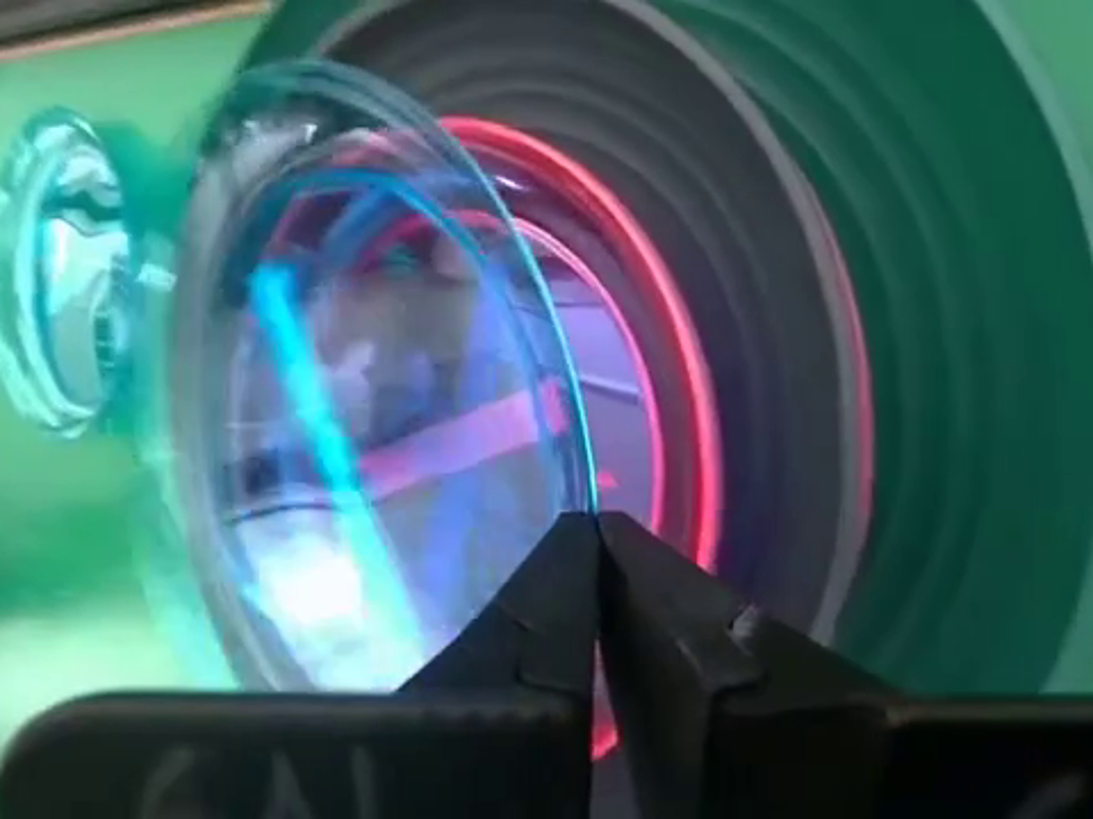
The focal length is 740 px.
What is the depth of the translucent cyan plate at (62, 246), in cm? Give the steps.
Actual size ≈ 16.1 cm
Edge pixels: (61, 110), (61, 433)
Size in the image = 433 − 110 = 323 px
Distance = focal length × actual size ÷ size in the image = 740 × 16.1 ÷ 323 = 36.9 cm
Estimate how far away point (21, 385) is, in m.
0.401
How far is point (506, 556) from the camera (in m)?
0.139
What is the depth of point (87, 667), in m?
0.385
